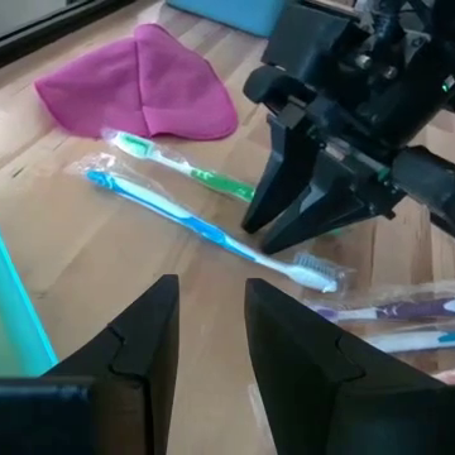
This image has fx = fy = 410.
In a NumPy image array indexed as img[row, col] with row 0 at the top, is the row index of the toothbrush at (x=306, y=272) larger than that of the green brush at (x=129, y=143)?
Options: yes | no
yes
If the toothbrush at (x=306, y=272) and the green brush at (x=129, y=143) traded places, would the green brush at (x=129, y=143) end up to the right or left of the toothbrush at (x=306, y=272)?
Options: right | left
right
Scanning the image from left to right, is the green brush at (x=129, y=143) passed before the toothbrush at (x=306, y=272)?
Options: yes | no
yes
